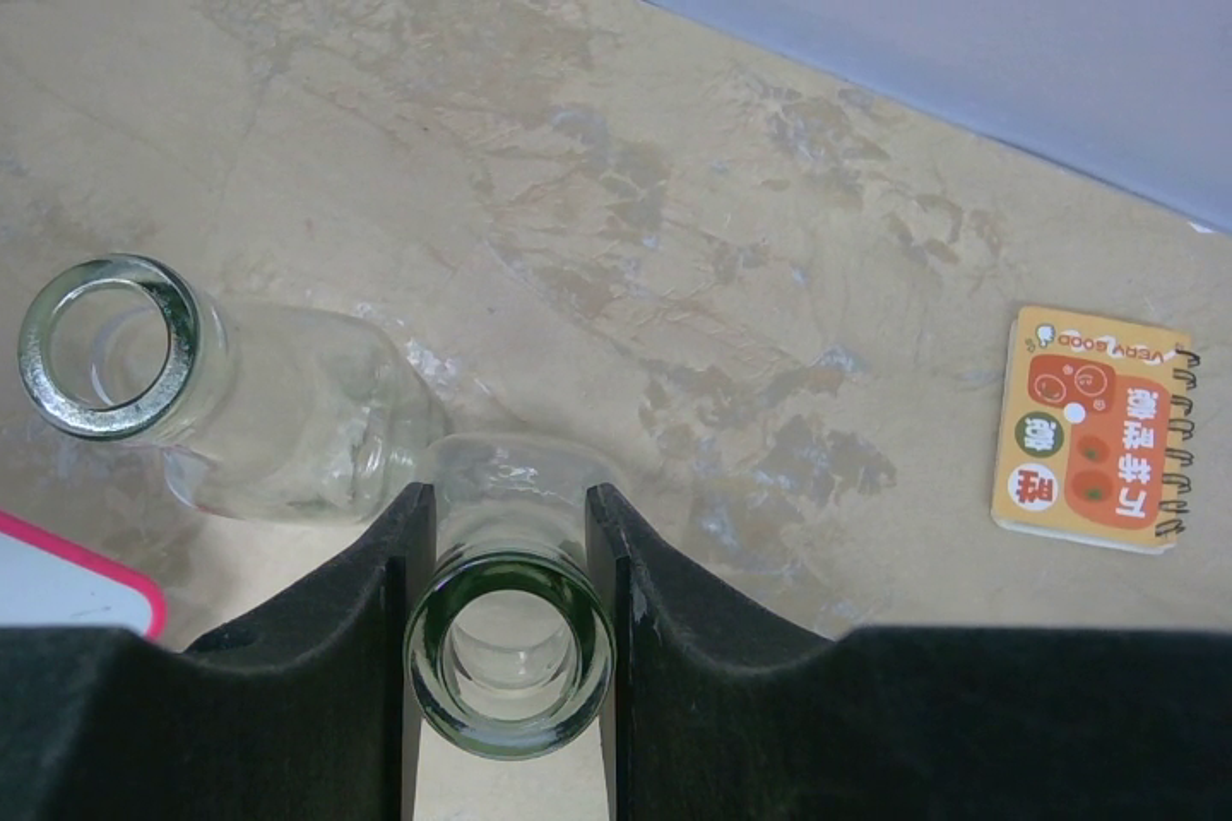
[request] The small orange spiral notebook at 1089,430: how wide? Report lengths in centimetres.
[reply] The small orange spiral notebook at 1089,430 measures 8.4 cm across.
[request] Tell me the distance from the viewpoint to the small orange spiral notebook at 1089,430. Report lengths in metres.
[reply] In camera coordinates, the small orange spiral notebook at 1089,430 has a depth of 0.348 m.
